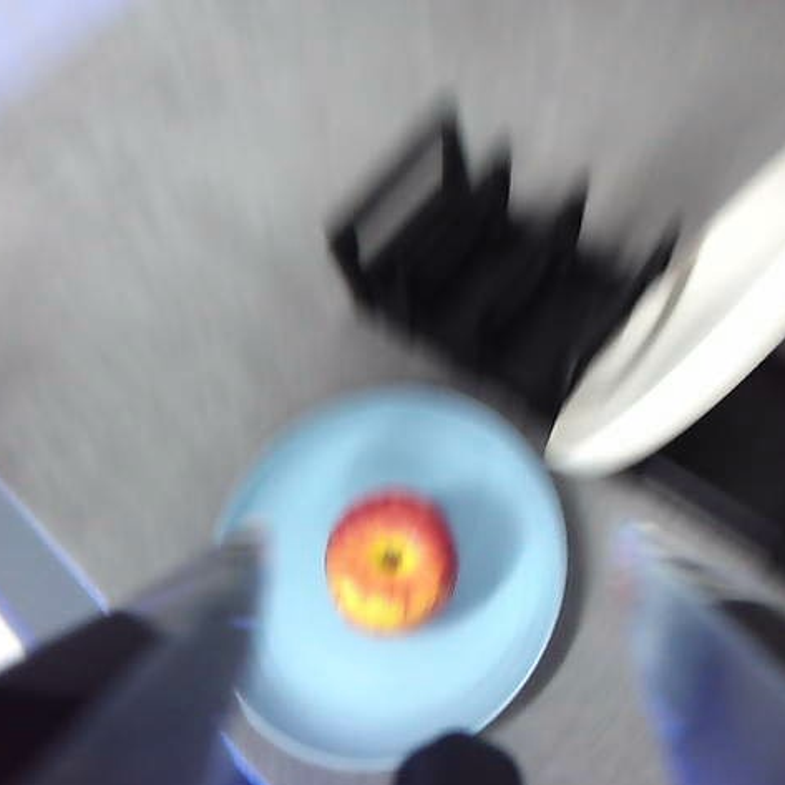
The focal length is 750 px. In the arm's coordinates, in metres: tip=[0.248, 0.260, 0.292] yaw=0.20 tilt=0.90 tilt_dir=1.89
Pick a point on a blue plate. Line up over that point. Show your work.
Blue plate: at (483, 664)
Spot straight below the gripper: (516, 727)
Error right in the picture ≈ -0.016 m
Error up in the picture ≈ 0.029 m
Picture right, in the arm's axes = (cos(yaw), sin(yaw)) = (cos(0.20), sin(0.20)) = (0.980, 0.199)
Picture up, in the arm's axes = (-sin(yaw), cos(yaw)) = (-0.199, 0.980)
Move = error right × picture right + error up × picture up = -0.016 × (0.980, 0.199) + 0.029 × (-0.199, 0.980) = (-0.021, 0.025) m
Goal = tip + move = (0.248, 0.260) + (-0.021, 0.025) = (0.227, 0.285) m
Distance to move = √((-0.021)² + 0.025²) = 0.033 m
Lined up already (within 0.02 m)? 0.033 ≥ 0.02, so no
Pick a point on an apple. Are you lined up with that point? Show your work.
Apple: at (389, 561)
Spot straight below the gripper: (516, 727)
Error right in the picture ≈ -0.056 m
Error up in the picture ≈ 0.066 m
Picture right, in the arm's axes = (cos(yaw), sin(yaw)) = (cos(0.20), sin(0.20)) = (0.980, 0.199)
Picture up, in the arm's axes = (-sin(yaw), cos(yaw)) = (-0.199, 0.980)
Move = error right × picture right + error up × picture up = -0.056 × (0.980, 0.199) + 0.066 × (-0.199, 0.980) = (-0.068, 0.054) m
Goal = tip + move = (0.248, 0.260) + (-0.068, 0.054) = (0.180, 0.314) m
Distance to move = √((-0.068)² + 0.054²) = 0.087 m
Lined up (within 0.02 m)? 0.087 ≥ 0.02, so no
